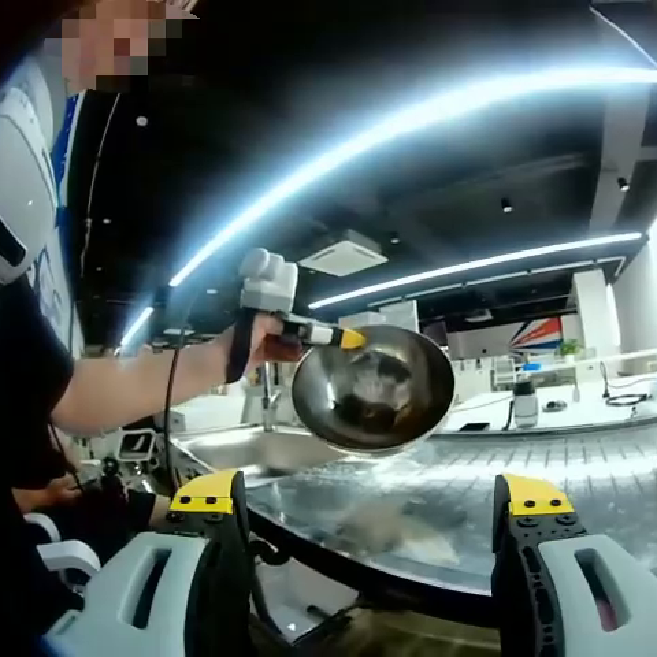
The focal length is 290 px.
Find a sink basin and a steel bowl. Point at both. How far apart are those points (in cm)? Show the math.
Sink basin: pixel (267, 455), depth ~ 76.8 cm
Steel bowl: pixel (374, 397), depth ~ 38.5 cm
Gap across the image ~ 41.1 cm
Depth gap = 76.8 - 38.5 = 38.3 cm
Straight-line distance = sqrt(gap across the image**2 + depth gap**2) = sqrt(41.1**2 + 38.3**2) = 56.2 cm
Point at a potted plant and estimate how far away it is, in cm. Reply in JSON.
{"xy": [568, 348], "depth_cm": 381.5}
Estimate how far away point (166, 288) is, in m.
3.817
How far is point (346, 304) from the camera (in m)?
5.330
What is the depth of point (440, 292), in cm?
523.8
